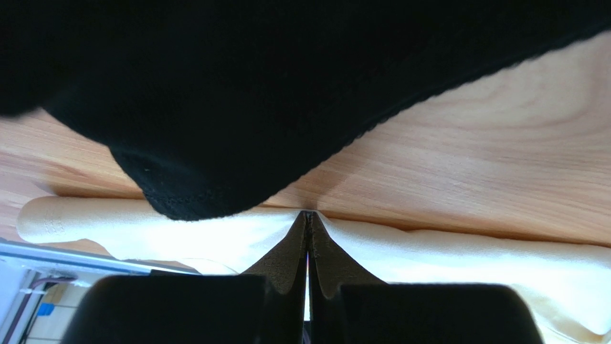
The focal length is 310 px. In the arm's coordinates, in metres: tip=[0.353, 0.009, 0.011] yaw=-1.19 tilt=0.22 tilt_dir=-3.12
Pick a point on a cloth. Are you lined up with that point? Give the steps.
Cloth: pixel (556, 273)
Spot straight below the gripper: (308, 213)
Gap right in the picture ≈ 0.130 m
Gap up in the picture ≈ -0.023 m
Picture right, in the arm's axes = (cos(yaw), sin(yaw)) = (cos(-1.19), sin(-1.19)) = (0.372, -0.928)
Picture up, in the arm's axes = (-sin(yaw), cos(yaw)) = (0.928, 0.372)
Move = gap right · picture right + gap up · picture up = 0.130 · (0.372, -0.928) + (-0.023) · (0.928, 0.372) = (0.027, -0.129) m
Target = tip + move = (0.353, 0.009) + (0.027, -0.129) = (0.380, -0.120) m
Length of the move = √(0.027² + (-0.129)²) = 0.132 m
Lined up (within 0.02 m)? 0.132 ≥ 0.02, so no
